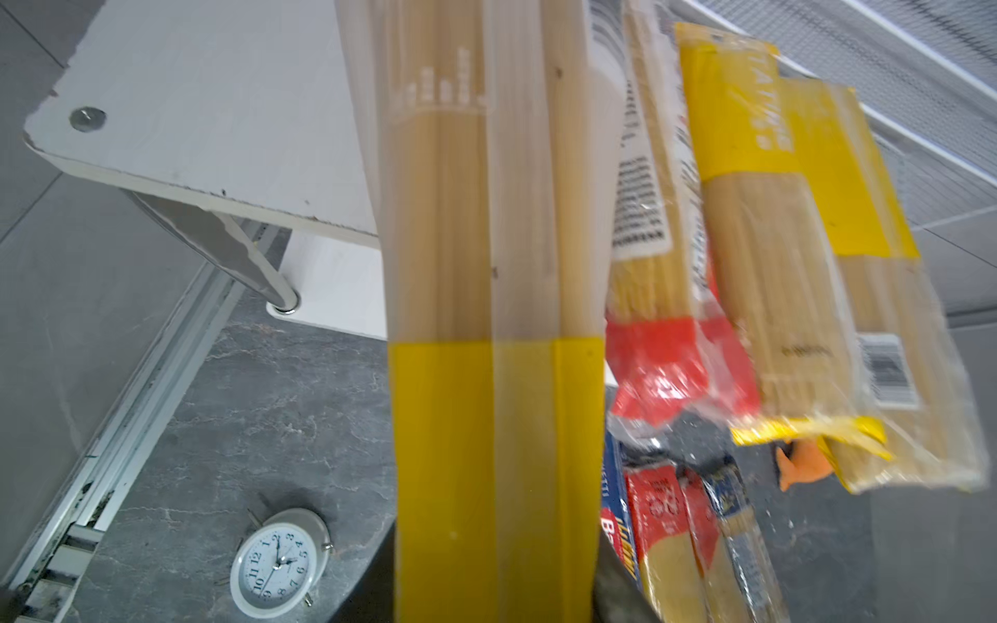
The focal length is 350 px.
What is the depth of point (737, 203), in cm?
20.0
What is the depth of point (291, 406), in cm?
44.3
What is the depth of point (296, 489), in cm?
42.2
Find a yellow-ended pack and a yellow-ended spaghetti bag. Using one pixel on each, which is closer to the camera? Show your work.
Yellow-ended pack: at (888, 282), depth ≈ 20.7 cm
Yellow-ended spaghetti bag: at (784, 301), depth ≈ 18.2 cm
Compare the depths: 18.2 < 20.7
Closer to the camera: yellow-ended spaghetti bag
